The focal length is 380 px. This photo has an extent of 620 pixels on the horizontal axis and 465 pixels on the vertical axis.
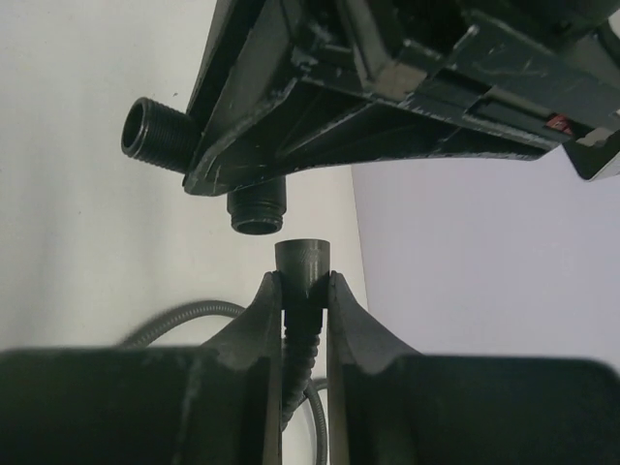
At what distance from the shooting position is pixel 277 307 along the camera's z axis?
10.8cm

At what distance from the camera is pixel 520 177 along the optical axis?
59.2 cm

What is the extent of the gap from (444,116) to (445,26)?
1.49 inches

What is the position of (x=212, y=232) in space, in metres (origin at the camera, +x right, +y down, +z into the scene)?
(-0.098, -0.005, 0.376)

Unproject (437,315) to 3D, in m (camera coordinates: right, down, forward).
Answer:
(0.217, 0.133, 0.647)

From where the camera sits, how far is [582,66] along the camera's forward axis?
0.080 meters

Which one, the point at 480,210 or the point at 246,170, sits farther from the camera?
the point at 480,210

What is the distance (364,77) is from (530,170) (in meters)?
0.620

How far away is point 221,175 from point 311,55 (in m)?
0.070

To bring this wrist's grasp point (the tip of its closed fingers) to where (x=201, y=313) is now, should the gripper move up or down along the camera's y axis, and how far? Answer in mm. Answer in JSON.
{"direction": "down", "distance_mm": 51}

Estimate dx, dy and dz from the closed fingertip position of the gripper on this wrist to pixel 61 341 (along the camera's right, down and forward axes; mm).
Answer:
(-158, 49, 89)

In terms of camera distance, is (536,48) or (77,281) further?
(77,281)

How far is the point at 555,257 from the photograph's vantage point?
0.563 meters

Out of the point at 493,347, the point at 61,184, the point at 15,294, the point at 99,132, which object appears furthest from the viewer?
the point at 493,347

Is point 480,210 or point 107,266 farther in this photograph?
point 480,210

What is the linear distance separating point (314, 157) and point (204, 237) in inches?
10.25

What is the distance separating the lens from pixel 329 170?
0.650 metres

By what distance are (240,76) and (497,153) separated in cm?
8.4

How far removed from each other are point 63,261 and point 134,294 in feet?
0.188

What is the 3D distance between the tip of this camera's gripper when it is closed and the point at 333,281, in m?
0.021

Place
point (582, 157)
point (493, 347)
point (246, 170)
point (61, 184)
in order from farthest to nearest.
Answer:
point (493, 347), point (61, 184), point (582, 157), point (246, 170)

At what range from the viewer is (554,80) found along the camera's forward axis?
0.265 ft

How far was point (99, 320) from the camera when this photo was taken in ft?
0.859

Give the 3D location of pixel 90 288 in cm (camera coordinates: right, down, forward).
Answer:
(-15.2, 3.5, 25.9)

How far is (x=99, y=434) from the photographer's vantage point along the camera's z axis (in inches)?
1.20

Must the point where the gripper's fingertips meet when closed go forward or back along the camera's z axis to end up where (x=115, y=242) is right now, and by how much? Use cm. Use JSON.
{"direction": "forward", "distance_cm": 13.1}

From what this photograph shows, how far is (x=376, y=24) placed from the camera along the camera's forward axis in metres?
0.061
